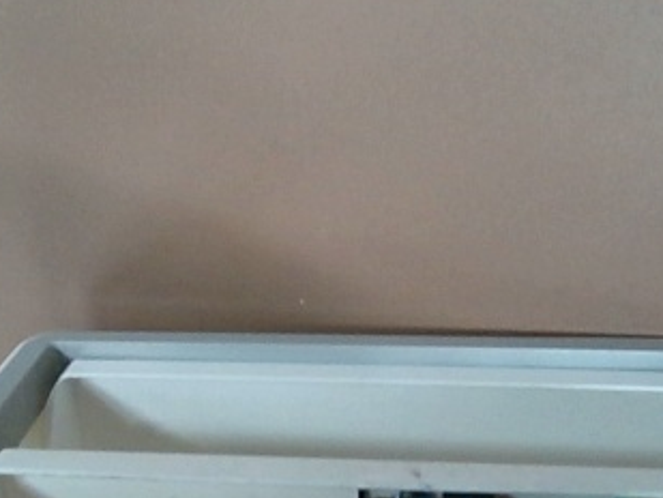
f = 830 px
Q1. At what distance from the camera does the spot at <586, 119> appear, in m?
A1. Close to 0.285 metres.

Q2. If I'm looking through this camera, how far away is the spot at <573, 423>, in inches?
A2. It's about 11.8 inches away.

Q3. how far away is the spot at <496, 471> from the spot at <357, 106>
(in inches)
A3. roughly 5.1 inches

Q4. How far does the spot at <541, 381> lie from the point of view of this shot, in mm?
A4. I'd say 296 millimetres.

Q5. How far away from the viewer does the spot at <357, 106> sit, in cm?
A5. Roughly 29.0 centimetres.

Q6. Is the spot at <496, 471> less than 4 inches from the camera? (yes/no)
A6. no

